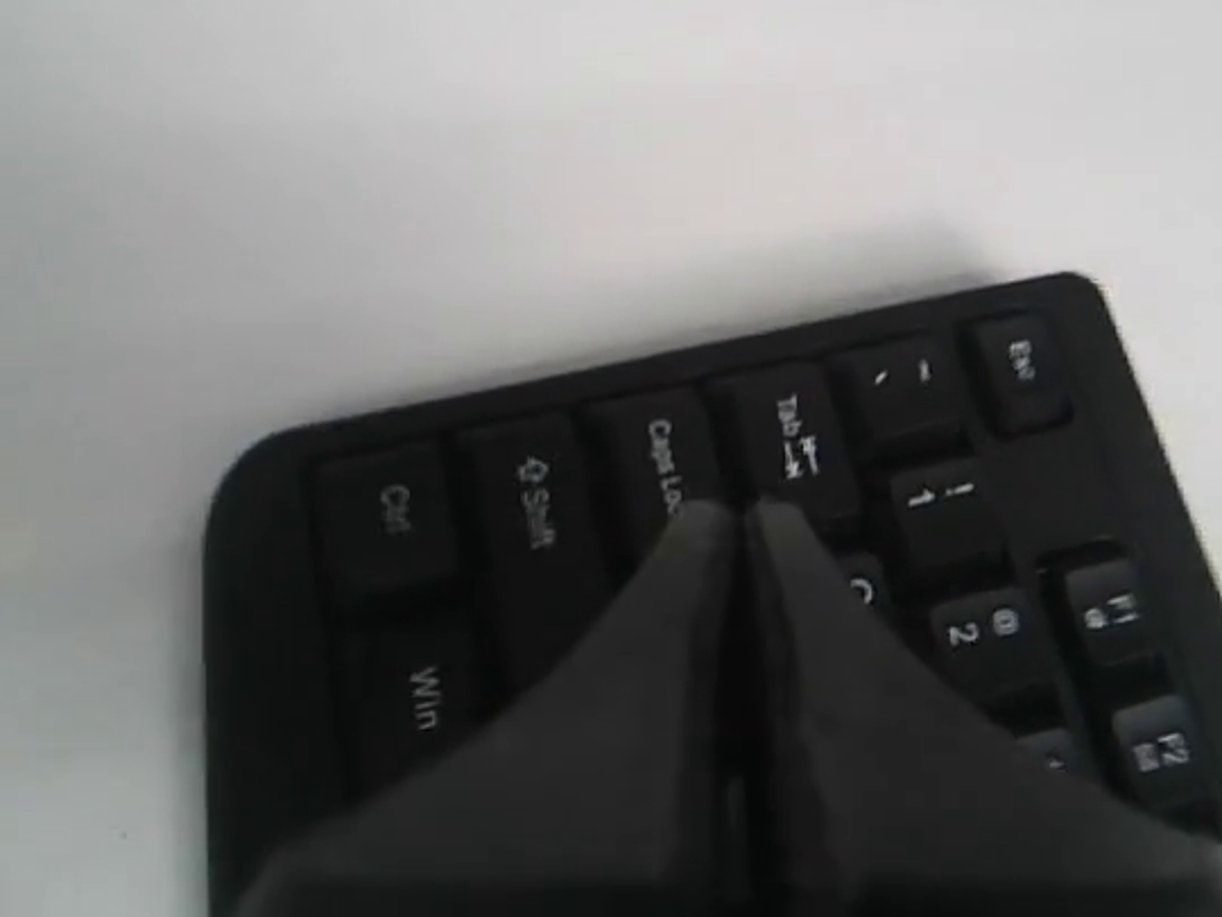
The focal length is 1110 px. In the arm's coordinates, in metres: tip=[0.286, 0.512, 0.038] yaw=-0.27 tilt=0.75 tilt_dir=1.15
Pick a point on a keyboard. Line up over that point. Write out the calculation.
Keyboard: pixel (532, 487)
Spot straight below the gripper: (676, 681)
Offset right in the image ≈ -0.023 m
Offset up in the image ≈ 0.024 m
Image right, in the arm's axes = (cos(yaw), sin(yaw)) = (cos(-0.27), sin(-0.27)) = (0.964, -0.267)
Image up, in the arm's axes = (-sin(yaw), cos(yaw)) = (0.267, 0.964)
Move = offset right × image right + offset up × image up = -0.023 × (0.964, -0.267) + 0.024 × (0.267, 0.964) = (-0.016, 0.029) m
Target = tip + move = (0.286, 0.512) + (-0.016, 0.029) = (0.270, 0.541) m
Length of the move = √((-0.016)² + 0.029²) = 0.033 m
Lined up before moving (within 0.02 m)? 0.033 ≥ 0.02, so no
